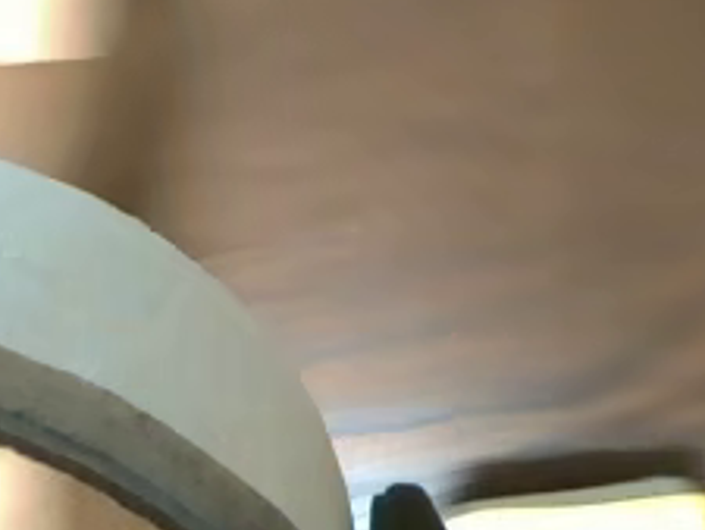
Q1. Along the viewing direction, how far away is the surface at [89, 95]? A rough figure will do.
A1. About 341 millimetres

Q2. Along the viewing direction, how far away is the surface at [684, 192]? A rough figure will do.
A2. About 322 millimetres

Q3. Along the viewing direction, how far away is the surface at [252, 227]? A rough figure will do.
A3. About 339 millimetres

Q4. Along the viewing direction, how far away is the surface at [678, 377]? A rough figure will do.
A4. About 328 millimetres

